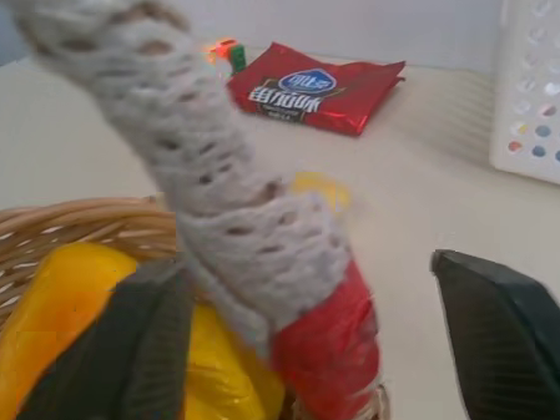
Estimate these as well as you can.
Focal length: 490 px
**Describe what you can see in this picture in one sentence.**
A long, rough whitish object with dark spots and a red end is close to the camera between two dark gripper fingers, with a woven basket of yellow items, a red snack packet and a white perforated container on a pale surface around it.

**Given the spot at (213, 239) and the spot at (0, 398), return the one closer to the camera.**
Of the spot at (213, 239) and the spot at (0, 398), the camera is closer to the spot at (213, 239).

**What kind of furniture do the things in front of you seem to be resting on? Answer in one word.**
Table

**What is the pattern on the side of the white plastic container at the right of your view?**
Rows of round holes

